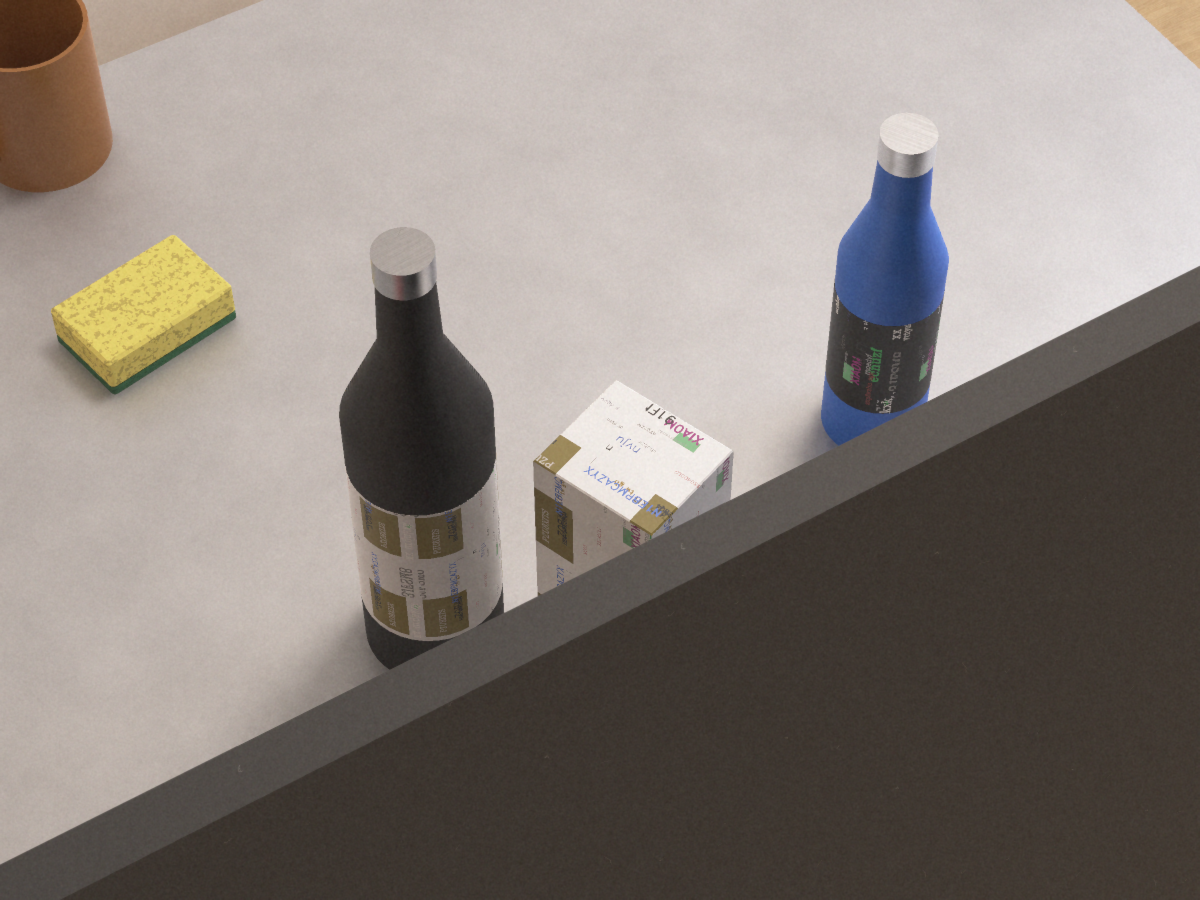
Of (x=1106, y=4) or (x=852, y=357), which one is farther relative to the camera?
(x=1106, y=4)

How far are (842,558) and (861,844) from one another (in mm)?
220

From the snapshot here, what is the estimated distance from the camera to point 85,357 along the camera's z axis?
1.542 metres

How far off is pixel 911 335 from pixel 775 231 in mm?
213

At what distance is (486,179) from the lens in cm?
164.9

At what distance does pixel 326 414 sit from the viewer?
1.532m

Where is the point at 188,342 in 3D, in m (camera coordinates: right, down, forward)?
(-0.243, -0.064, 1.559)

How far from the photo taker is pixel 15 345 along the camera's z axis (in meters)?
1.565

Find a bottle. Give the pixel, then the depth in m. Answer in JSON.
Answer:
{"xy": [419, 466], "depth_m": 1.270}

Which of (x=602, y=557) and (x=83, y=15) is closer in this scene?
(x=602, y=557)

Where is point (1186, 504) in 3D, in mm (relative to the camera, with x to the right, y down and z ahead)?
(224, 21, 1008)

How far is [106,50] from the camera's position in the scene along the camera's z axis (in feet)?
6.504

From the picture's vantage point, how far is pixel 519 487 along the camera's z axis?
1.499 meters

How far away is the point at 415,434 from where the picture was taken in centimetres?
126.2

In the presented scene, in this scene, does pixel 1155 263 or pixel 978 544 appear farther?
pixel 1155 263

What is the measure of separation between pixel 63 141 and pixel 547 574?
0.473 metres

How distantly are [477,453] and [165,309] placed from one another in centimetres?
33.4

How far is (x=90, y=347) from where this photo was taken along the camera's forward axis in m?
1.527
